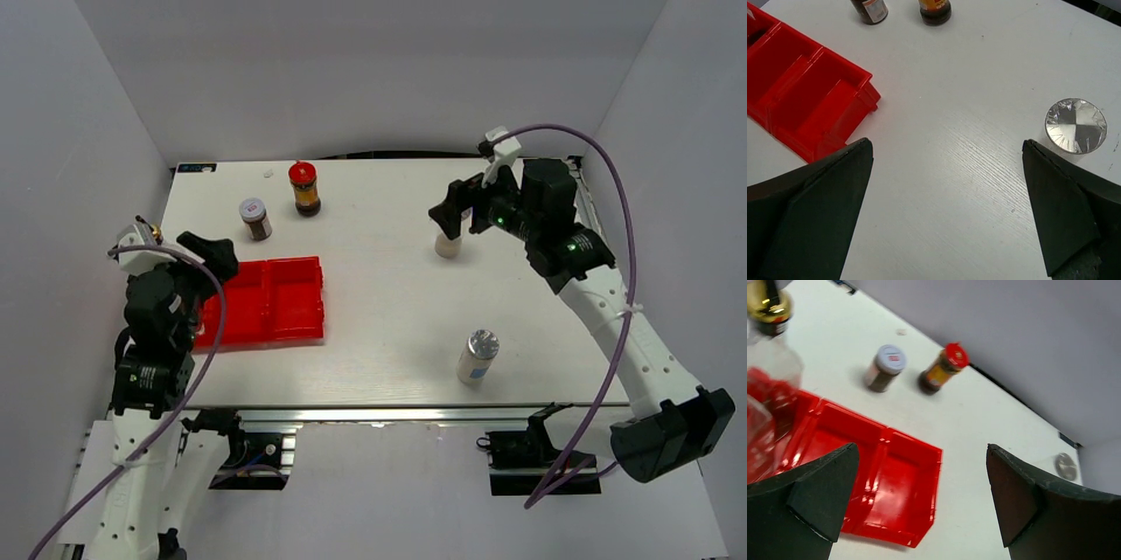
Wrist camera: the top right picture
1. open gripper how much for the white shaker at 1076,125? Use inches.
2.7 inches
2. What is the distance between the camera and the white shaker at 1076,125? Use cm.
31.7 centimeters
